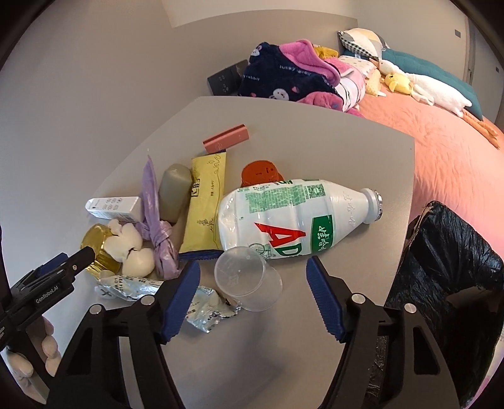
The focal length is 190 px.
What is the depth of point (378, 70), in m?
0.877
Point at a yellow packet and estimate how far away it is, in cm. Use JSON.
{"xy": [209, 169], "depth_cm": 21.3}
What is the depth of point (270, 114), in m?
0.296
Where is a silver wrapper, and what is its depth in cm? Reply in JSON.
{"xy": [209, 308], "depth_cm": 12.3}
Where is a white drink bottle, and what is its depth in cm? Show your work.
Location: (286, 217)
Edge pixels: (296, 179), (304, 254)
Size in the image = √((304 - 296)² + (254 - 179)²) = 75 px
Real size ≈ 6.2 cm
Distance from the camera = focal length · real size / size in the image = 190 · 6.2 / 75 = 15.7 cm
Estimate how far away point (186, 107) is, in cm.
41.2
